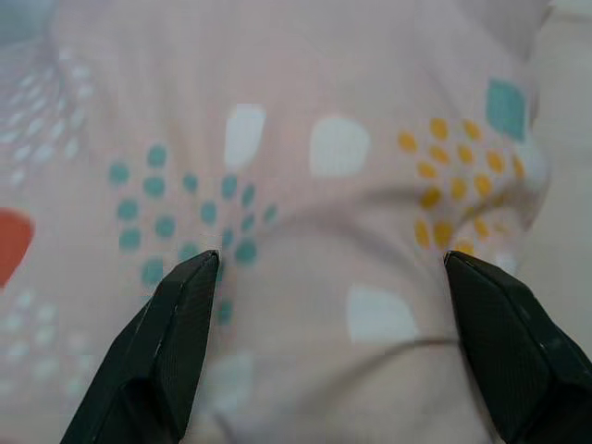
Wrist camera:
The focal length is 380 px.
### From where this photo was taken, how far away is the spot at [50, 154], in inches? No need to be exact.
5 inches

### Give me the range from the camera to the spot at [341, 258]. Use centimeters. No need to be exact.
10 centimeters

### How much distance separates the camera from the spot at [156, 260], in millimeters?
115 millimeters

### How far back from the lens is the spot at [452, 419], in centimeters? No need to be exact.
8 centimeters

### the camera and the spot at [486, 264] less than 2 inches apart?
no

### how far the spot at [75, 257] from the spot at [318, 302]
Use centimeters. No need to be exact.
8 centimeters

